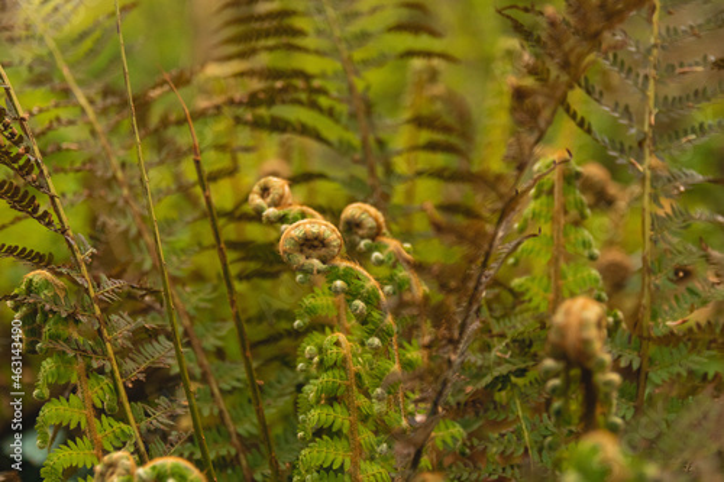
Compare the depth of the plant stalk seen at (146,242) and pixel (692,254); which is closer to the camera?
pixel (692,254)
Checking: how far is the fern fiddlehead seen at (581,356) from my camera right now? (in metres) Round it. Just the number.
0.42
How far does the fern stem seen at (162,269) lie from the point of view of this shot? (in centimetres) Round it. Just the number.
52
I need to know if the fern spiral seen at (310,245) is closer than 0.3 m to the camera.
nope
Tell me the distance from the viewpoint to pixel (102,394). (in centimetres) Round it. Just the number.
56
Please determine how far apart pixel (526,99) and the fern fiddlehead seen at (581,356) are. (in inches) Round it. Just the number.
6
